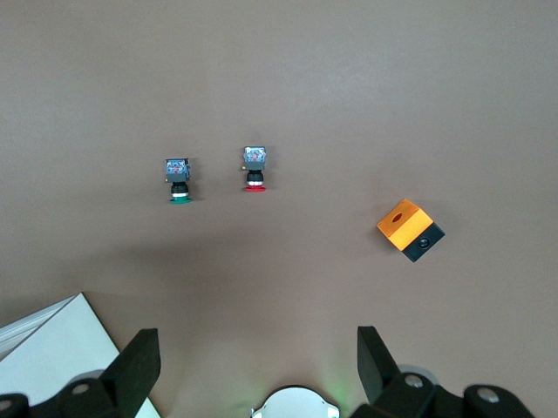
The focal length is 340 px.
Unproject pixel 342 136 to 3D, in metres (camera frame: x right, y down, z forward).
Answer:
(0.107, -0.130, 0.589)

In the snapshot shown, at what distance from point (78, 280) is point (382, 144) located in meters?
0.637

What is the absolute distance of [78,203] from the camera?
2.046 ft

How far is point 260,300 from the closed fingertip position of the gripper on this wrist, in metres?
0.524

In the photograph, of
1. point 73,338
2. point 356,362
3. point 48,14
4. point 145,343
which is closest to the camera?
point 145,343

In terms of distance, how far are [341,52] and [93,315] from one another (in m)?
0.676

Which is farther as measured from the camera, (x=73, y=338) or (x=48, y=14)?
(x=73, y=338)

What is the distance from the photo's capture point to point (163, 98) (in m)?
0.575

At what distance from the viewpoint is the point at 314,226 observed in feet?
2.078

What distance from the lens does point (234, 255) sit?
0.649 meters

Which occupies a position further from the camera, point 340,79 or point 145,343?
point 340,79

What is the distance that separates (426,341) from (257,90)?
1.976 ft

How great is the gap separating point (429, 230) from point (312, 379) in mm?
412

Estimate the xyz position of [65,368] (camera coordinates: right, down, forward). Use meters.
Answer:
(-0.358, 0.264, 0.555)

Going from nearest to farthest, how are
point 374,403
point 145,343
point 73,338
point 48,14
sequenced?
point 374,403, point 145,343, point 48,14, point 73,338

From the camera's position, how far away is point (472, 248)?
64.3 centimetres

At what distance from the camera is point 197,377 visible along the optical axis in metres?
0.723

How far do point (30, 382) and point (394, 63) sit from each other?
2.458 ft

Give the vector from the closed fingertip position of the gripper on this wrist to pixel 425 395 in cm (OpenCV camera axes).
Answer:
(5.3, -0.6, -6.6)

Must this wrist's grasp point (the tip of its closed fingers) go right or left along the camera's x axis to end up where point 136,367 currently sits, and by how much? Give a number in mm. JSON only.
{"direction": "left", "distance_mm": 43}

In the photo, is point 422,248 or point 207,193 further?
point 207,193

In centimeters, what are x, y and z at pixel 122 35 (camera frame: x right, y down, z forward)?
(-26.0, -28.8, 54.9)

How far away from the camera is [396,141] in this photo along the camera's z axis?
0.591 m

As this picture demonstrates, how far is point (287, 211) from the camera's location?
2.052 ft

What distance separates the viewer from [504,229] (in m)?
0.632

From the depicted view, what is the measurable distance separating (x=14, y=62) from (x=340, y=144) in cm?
56.7

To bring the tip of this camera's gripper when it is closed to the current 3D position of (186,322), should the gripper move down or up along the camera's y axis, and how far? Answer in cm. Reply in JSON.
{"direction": "down", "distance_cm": 17.0}
